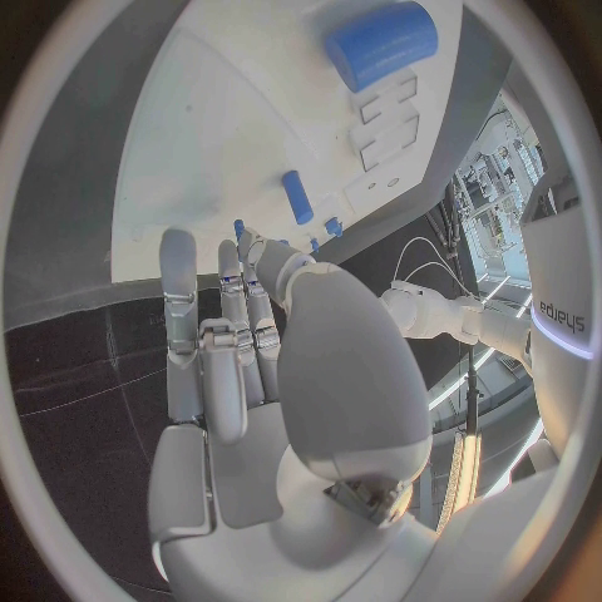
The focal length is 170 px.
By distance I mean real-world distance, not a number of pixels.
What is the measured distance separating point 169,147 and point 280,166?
0.10 meters

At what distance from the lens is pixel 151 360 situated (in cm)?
55.3

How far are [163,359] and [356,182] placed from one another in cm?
82.8

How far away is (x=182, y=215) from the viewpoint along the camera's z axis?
135 millimetres

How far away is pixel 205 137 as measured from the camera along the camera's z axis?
0.09 metres

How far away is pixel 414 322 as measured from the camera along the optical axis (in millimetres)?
322

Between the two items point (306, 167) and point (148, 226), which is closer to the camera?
point (148, 226)

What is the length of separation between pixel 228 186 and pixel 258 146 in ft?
0.14

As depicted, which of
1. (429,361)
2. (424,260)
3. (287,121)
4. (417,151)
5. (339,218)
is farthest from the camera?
(429,361)

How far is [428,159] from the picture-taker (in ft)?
0.65

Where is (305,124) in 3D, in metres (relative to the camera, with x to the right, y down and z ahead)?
(0.009, -0.113, 0.108)

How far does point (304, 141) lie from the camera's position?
123 mm

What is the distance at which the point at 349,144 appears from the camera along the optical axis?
14.2cm

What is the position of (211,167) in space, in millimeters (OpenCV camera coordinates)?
(-66, -84, 109)

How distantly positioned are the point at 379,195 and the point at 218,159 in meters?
0.27

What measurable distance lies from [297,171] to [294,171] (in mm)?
15

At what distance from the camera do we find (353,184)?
0.689ft

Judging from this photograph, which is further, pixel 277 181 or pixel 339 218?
pixel 339 218

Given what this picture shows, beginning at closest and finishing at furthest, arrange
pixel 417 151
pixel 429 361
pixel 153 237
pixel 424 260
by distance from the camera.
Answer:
pixel 153 237, pixel 417 151, pixel 424 260, pixel 429 361

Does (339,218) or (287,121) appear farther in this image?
(339,218)

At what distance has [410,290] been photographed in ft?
1.09

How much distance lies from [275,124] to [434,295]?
43.7 centimetres

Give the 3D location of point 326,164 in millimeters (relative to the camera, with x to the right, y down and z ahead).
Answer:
(35, -118, 161)
